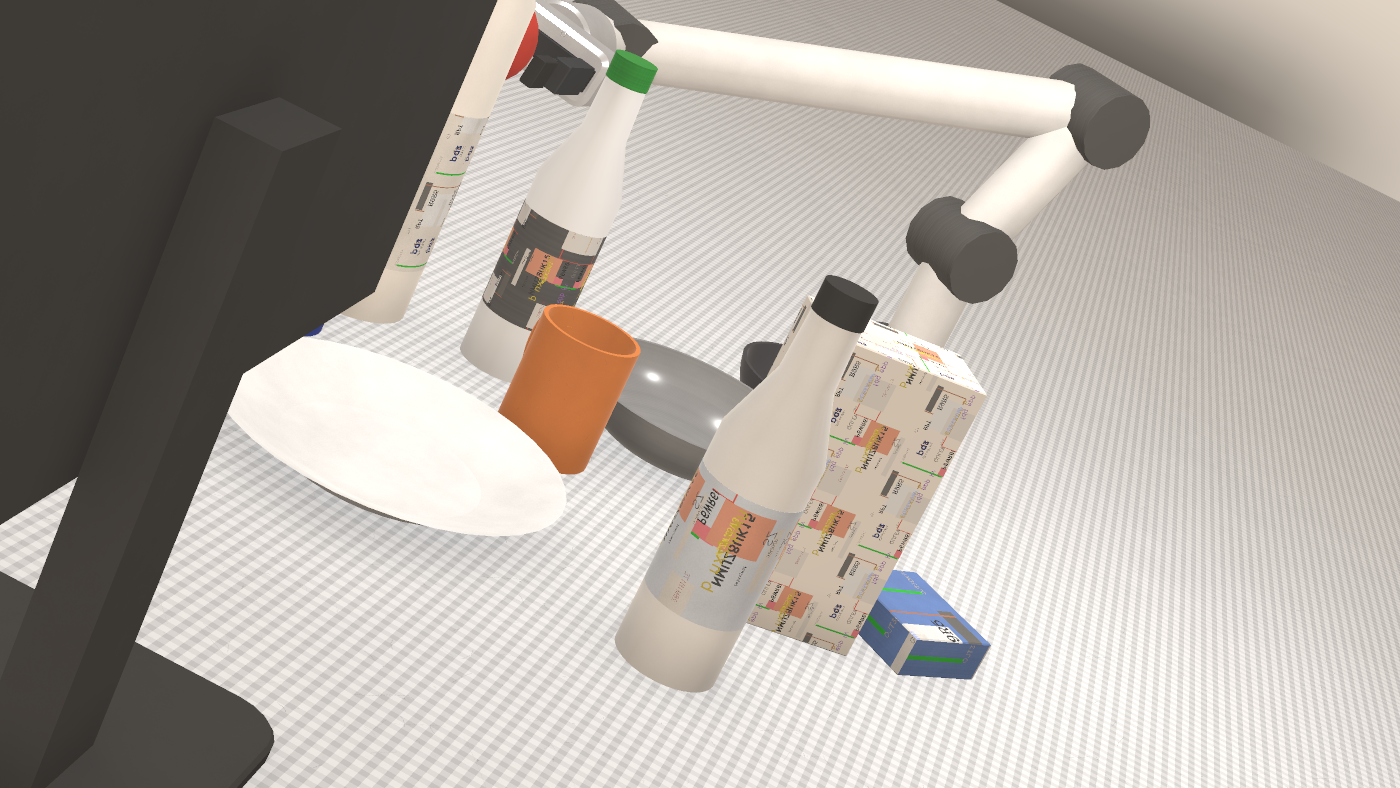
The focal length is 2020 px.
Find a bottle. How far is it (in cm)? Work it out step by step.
Location: (743, 503)
Opposite edges: (655, 680), (854, 283)
Span in the image = sqrt((854 - 655)**2 + (680 - 283)**2) = 444 px
Real span ~ 23.6 cm
Distance = focal length * real span / span in the image = 2020 * 23.6 / 444 = 107.4 cm
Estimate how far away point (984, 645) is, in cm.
124.3
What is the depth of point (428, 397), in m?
1.240
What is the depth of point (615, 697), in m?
1.034
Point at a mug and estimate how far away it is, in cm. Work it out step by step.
Location: (569, 383)
Opposite edges: (519, 366), (612, 410)
Span in the image = sqrt((612 - 519)**2 + (410 - 366)**2) = 103 px
Real span ~ 6.4 cm
Distance = focal length * real span / span in the image = 2020 * 6.4 / 103 = 125.5 cm
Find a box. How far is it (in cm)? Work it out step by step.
Location: (921, 631)
Opposite edges: (879, 596), (963, 678)
Span in the image = sqrt((963 - 879)**2 + (678 - 596)**2) = 117 px
Real span ~ 7.5 cm
Distance = focal length * real span / span in the image = 2020 * 7.5 / 117 = 129.5 cm
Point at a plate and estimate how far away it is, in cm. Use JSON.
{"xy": [397, 441], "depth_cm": 119.0}
